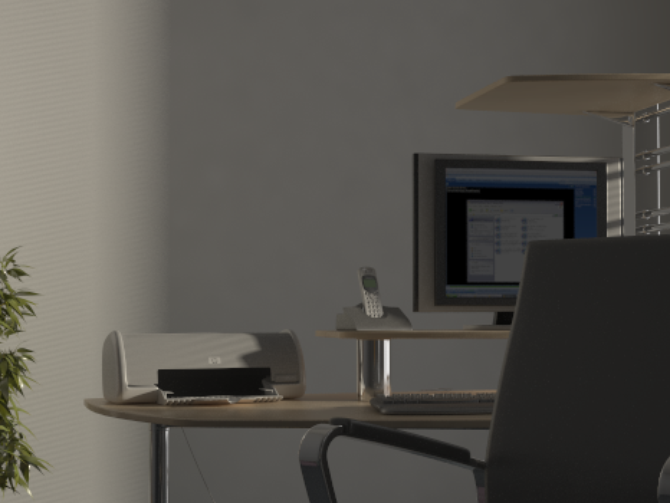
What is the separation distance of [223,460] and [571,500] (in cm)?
277

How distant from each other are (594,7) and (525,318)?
3127 mm

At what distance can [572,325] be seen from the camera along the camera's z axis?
1902 millimetres

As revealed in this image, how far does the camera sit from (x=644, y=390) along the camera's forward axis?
177 cm

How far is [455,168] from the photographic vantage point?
3.00m

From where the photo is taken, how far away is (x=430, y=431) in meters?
4.62

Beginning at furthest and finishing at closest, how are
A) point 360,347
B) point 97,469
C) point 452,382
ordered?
1. point 452,382
2. point 97,469
3. point 360,347

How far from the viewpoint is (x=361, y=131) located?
4.62m

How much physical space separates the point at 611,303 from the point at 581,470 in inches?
10.0

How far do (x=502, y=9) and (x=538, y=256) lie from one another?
2.93 meters

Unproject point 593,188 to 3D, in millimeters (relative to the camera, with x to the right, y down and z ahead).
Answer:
(622, -151, 3042)

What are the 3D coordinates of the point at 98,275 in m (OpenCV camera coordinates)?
(-0.80, 0.08, 4.40)

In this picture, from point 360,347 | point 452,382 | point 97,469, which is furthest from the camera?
point 452,382

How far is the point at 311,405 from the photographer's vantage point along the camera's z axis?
8.98 feet

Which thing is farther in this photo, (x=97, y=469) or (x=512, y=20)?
(x=512, y=20)

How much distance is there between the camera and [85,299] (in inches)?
173

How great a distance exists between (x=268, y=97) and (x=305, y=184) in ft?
1.10

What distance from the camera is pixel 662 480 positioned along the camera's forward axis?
133 centimetres

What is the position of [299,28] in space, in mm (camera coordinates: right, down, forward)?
(-122, -797, 4590)

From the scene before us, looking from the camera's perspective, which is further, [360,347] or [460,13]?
[460,13]

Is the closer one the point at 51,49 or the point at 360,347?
the point at 360,347

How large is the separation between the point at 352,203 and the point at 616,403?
9.35 feet

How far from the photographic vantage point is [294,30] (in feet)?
15.0
